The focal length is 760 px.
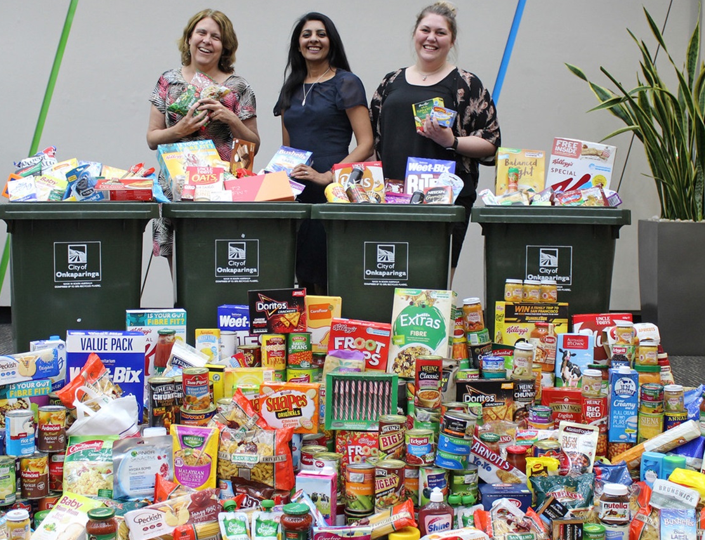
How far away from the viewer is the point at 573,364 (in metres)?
2.91

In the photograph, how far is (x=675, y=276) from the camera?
536 cm

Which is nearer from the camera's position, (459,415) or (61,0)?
(459,415)

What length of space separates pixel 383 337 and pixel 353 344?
0.12 m

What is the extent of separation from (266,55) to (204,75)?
101 inches

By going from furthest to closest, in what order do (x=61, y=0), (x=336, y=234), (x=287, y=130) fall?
(x=61, y=0), (x=287, y=130), (x=336, y=234)

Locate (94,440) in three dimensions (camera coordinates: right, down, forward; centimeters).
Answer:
(-78, 52, 232)

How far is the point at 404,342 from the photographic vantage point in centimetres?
290

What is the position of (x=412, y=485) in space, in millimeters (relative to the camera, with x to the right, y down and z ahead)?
(178, 636, 2250)

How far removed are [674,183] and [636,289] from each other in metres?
1.27

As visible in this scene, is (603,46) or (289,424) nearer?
(289,424)

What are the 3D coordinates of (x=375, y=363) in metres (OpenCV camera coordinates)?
(0.08, 0.35, 2.83)

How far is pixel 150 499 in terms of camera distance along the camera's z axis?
2.21 metres

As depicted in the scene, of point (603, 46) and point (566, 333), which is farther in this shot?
point (603, 46)

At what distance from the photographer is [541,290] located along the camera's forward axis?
3.09 metres

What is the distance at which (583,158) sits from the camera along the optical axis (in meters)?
3.30

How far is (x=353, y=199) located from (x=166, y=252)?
1027mm

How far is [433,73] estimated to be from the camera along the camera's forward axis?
3779 mm

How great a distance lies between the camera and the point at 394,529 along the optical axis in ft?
6.61

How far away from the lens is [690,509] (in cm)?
204

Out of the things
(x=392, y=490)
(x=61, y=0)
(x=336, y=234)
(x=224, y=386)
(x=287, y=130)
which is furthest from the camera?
(x=61, y=0)

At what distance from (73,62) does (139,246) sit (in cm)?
355

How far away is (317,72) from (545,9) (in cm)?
303
